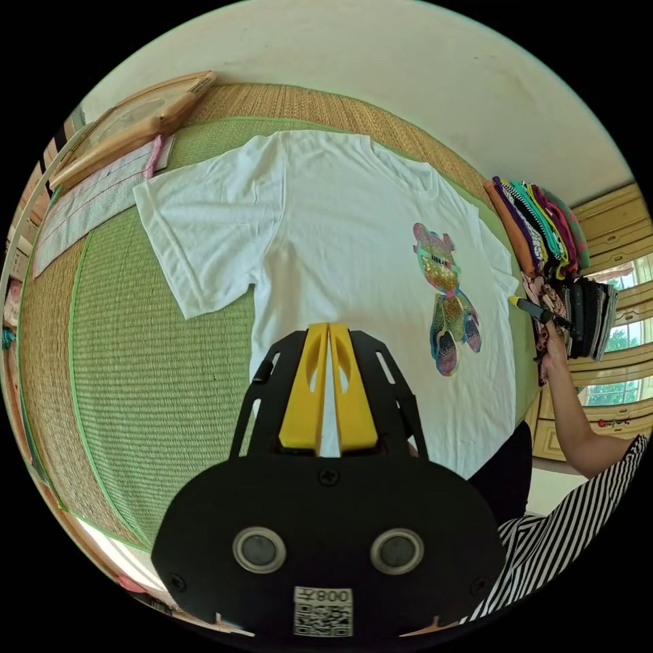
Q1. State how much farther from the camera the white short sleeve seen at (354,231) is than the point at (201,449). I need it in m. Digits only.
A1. 0.104

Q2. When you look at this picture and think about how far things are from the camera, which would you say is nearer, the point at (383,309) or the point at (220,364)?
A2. point at (220,364)

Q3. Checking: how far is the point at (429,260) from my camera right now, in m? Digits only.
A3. 0.334

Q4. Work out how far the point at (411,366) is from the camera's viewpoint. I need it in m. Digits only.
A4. 0.287

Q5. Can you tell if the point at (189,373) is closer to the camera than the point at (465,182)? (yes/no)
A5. yes

